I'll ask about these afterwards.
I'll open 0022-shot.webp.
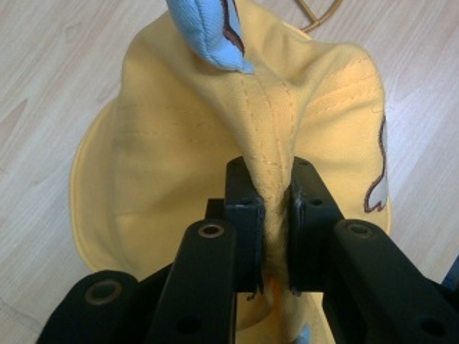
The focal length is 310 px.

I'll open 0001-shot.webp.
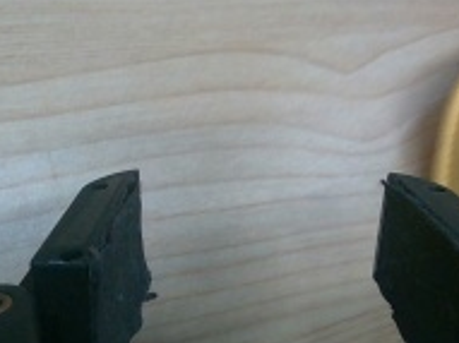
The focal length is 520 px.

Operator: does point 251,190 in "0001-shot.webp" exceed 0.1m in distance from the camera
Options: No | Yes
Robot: Yes
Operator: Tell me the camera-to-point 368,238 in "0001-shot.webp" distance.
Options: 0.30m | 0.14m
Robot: 0.14m
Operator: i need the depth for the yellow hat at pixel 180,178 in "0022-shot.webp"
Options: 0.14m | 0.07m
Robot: 0.14m
